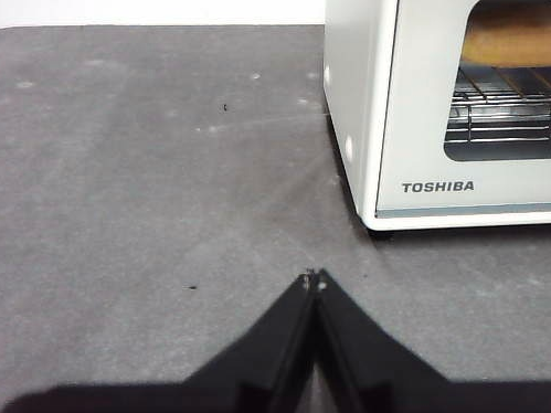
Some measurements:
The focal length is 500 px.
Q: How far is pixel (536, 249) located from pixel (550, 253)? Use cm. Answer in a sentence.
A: Measured point to point, pixel (536, 249) and pixel (550, 253) are 0.8 cm apart.
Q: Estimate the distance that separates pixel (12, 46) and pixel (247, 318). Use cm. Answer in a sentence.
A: Measured in 3D, the distance from pixel (12, 46) to pixel (247, 318) is 54.8 cm.
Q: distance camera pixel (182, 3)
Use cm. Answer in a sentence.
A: Pixel (182, 3) is at a depth of 69.6 cm.
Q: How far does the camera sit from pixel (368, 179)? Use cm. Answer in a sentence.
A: Pixel (368, 179) is at a depth of 26.9 cm.
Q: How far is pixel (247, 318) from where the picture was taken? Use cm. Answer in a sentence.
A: The camera depth at pixel (247, 318) is 27.3 cm.
